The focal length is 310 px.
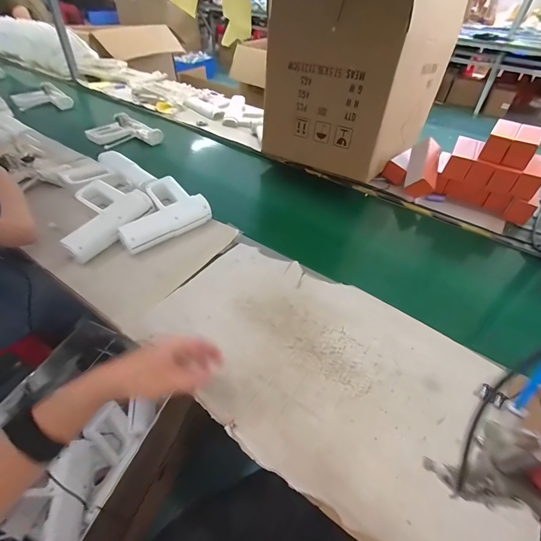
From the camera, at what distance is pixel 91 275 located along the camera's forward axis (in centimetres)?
68.2

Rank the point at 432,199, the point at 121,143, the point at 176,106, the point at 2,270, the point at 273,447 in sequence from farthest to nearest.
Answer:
1. the point at 176,106
2. the point at 121,143
3. the point at 432,199
4. the point at 2,270
5. the point at 273,447

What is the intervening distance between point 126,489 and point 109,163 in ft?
2.665

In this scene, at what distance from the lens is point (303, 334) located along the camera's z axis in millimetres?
569

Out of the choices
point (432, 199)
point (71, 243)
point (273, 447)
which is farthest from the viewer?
point (432, 199)

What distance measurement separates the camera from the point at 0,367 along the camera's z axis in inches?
47.78

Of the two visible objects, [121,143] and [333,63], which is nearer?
[333,63]

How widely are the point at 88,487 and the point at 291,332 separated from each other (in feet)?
1.927

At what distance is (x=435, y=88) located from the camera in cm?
103.2

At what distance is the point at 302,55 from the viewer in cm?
80.0

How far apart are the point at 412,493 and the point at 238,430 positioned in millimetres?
241

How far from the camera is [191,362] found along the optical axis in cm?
40.6

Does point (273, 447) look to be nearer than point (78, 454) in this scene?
Yes

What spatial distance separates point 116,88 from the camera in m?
1.511

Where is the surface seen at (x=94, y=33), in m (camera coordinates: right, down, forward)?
(-1.136, -1.530, 2.009)

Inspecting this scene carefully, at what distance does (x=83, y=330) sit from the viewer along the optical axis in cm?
98.7

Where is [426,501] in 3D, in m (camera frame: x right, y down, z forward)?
(0.197, 0.291, 0.392)

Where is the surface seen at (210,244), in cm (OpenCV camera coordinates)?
(-13.9, -5.9, 71.9)

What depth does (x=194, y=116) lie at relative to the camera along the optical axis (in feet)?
4.468

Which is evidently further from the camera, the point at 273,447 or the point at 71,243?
the point at 71,243

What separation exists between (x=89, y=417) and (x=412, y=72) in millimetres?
979

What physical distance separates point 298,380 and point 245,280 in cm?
23.6

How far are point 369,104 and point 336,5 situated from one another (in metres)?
0.224
